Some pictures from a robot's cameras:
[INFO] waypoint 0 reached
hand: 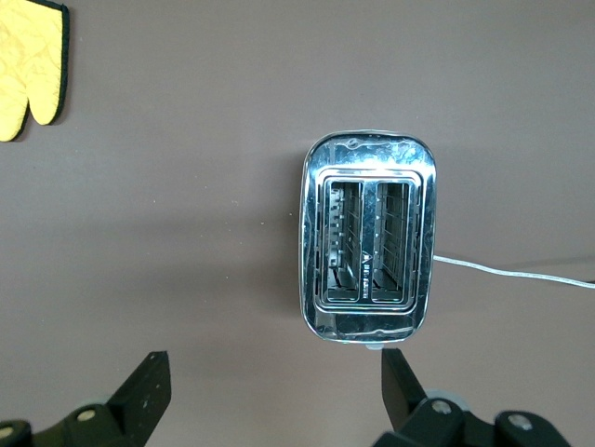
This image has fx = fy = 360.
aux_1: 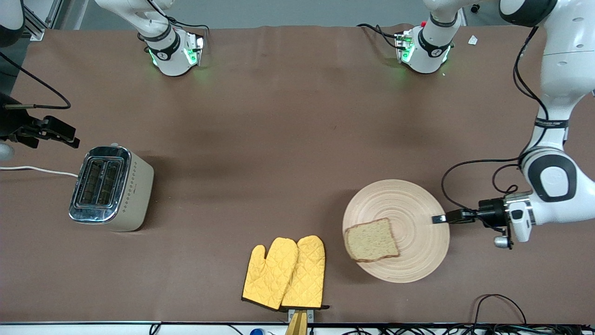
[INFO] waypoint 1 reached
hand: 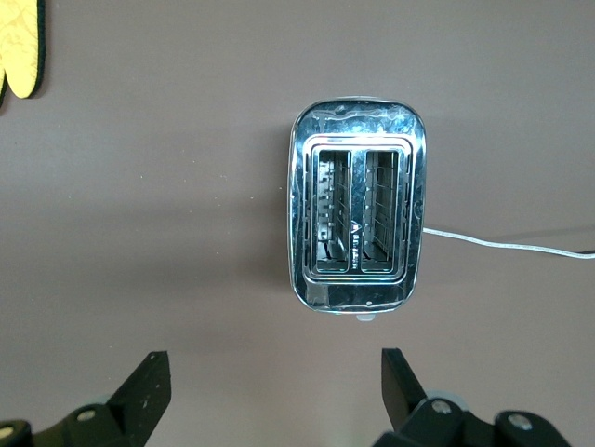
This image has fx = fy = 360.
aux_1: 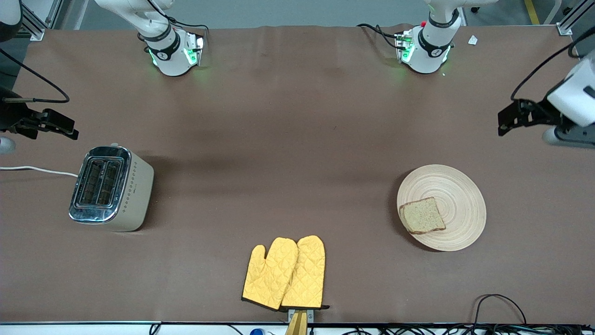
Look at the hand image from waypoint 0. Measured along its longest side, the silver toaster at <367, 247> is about 9.9 inches.
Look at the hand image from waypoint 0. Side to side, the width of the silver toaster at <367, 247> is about 6.1 inches.
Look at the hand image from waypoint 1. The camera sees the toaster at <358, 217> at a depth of 16.1 inches.
